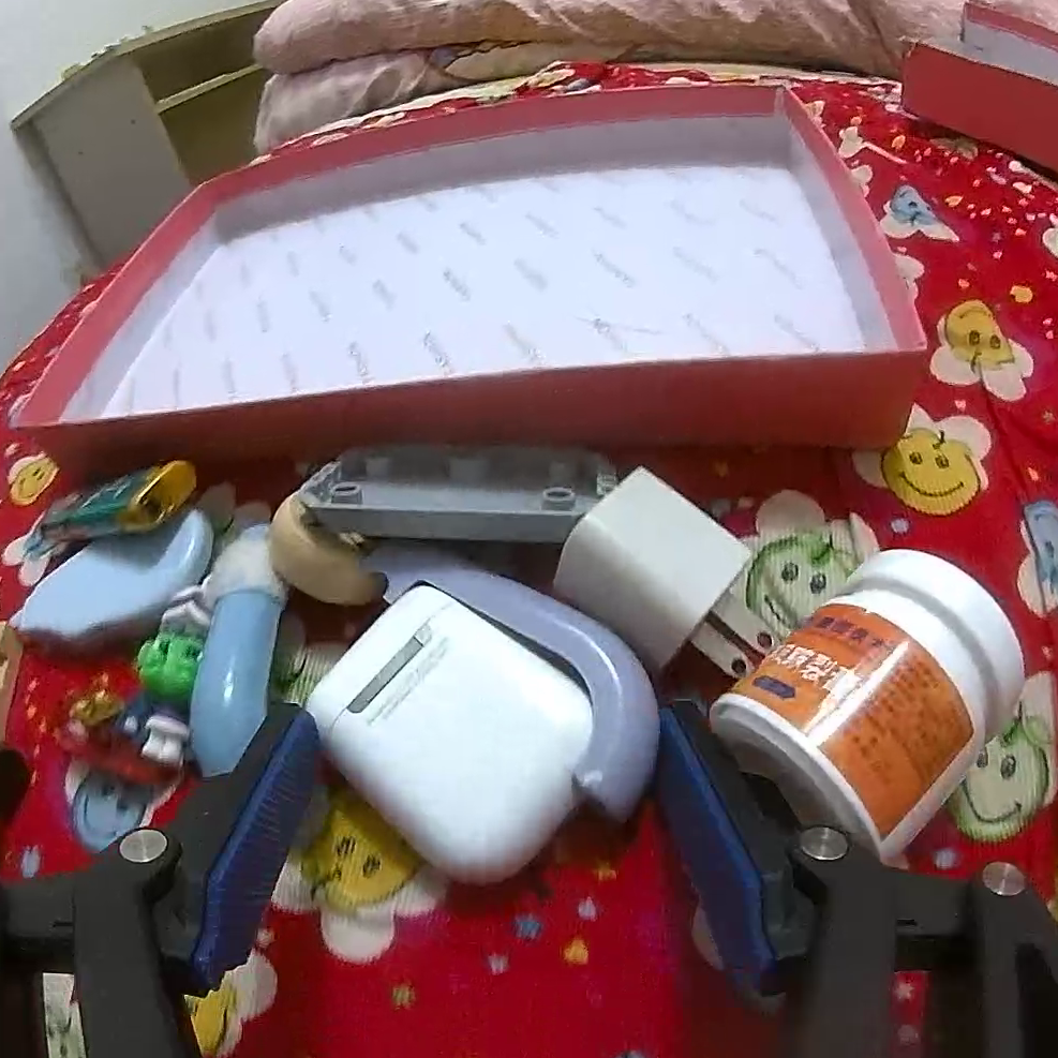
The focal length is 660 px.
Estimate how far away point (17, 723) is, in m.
0.164
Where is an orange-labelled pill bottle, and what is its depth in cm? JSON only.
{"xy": [873, 694], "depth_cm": 8.1}
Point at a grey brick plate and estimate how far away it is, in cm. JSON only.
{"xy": [465, 495], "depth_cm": 13.7}
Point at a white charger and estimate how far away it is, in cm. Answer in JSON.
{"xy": [647, 565], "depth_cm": 11.6}
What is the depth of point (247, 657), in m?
0.130
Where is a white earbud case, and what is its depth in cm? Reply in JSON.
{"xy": [455, 747], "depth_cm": 11.1}
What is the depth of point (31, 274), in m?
1.145
